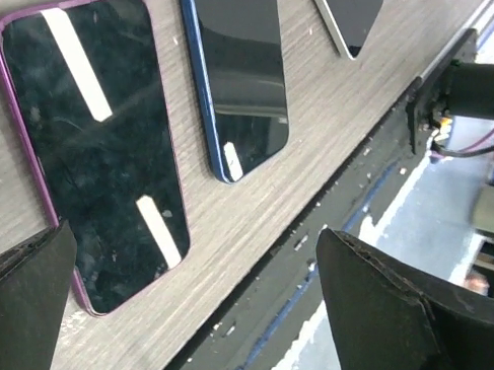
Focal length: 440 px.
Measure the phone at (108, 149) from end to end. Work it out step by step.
Physical span ≈ 14.3 cm
Edge pixels: (60, 3), (152, 281)
Apparent span = sqrt((152 - 60)^2 + (281 - 3)^2) = 293 px
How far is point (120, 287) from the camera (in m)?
0.224
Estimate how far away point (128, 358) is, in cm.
25.2
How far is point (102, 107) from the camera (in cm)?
19.0
